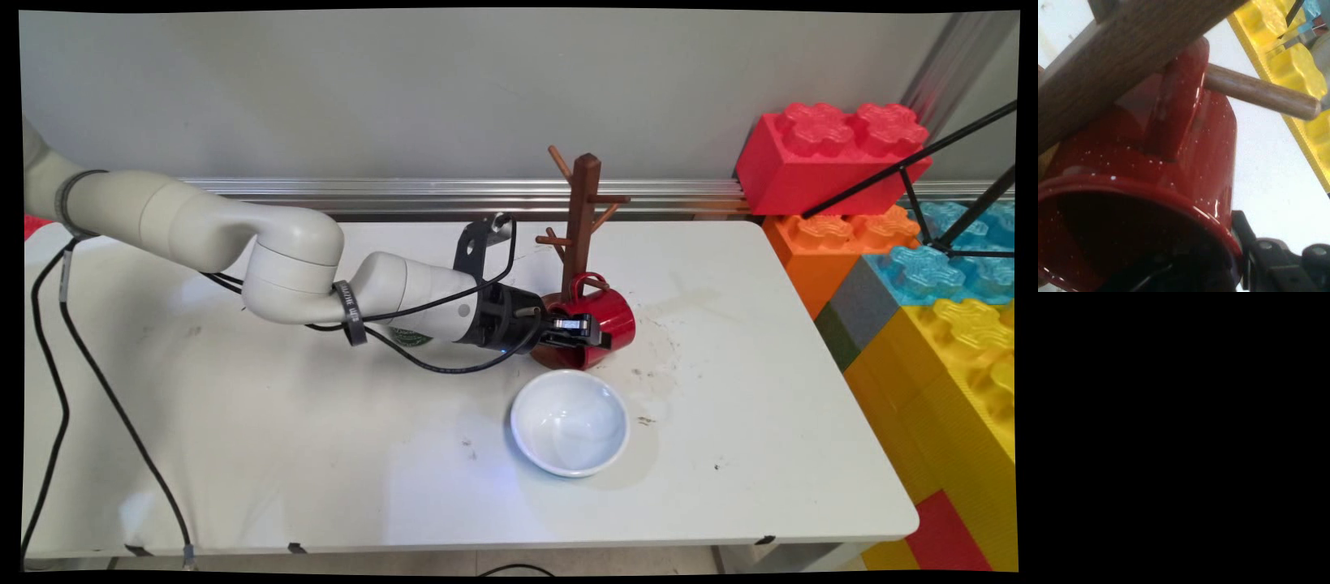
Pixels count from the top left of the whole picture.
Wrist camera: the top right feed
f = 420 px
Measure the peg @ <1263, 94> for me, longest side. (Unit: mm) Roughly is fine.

About 45 millimetres.

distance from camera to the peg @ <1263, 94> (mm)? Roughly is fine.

About 159 millimetres.

